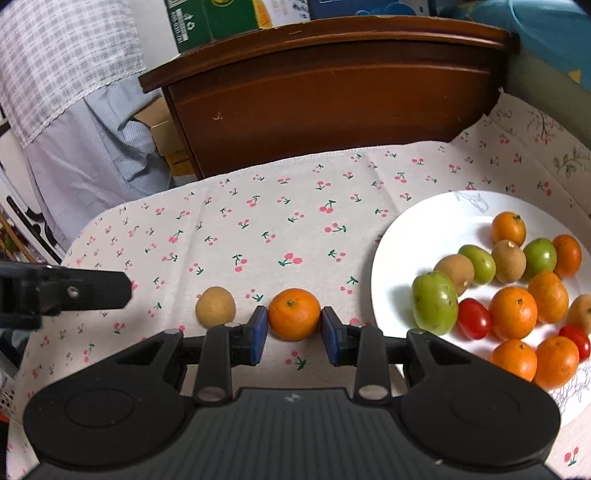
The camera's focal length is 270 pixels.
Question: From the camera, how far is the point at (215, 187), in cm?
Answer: 31.1

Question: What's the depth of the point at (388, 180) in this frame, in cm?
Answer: 26.1

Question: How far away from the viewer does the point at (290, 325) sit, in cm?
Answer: 14.5

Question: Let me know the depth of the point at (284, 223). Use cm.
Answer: 24.5

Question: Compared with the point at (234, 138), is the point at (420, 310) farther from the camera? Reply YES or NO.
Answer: NO

